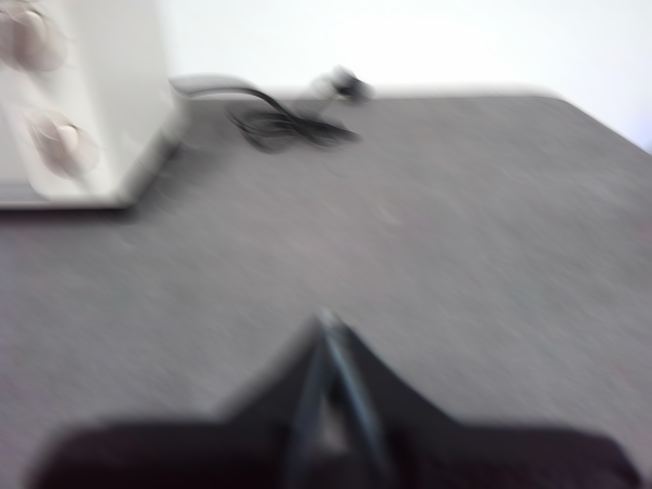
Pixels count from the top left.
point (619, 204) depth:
44.0 cm
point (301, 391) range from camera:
8.7 cm
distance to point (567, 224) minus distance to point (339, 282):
7.0 cm
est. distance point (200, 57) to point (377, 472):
73.5 cm
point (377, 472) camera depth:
7.3 cm
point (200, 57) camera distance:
70.1 cm
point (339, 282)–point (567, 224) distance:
21.9 cm
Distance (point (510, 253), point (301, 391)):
32.2 cm
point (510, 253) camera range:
37.2 cm
